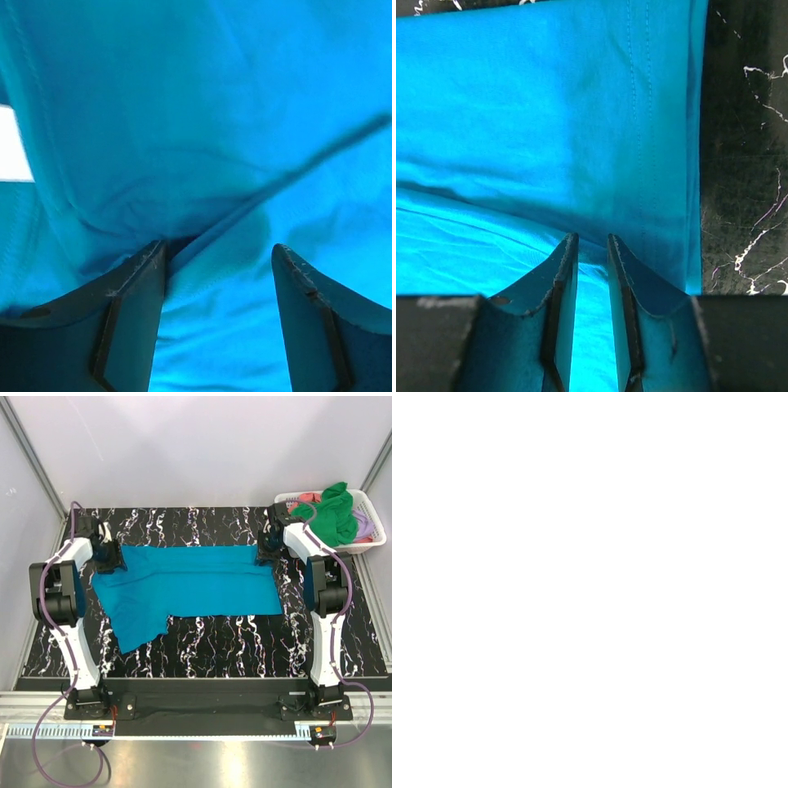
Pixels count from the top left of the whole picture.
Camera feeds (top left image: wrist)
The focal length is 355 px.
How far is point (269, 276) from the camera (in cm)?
18.5
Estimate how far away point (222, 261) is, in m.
0.17
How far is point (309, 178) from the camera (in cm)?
16.4
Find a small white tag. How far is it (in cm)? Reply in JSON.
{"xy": [4, 142], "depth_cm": 12.5}
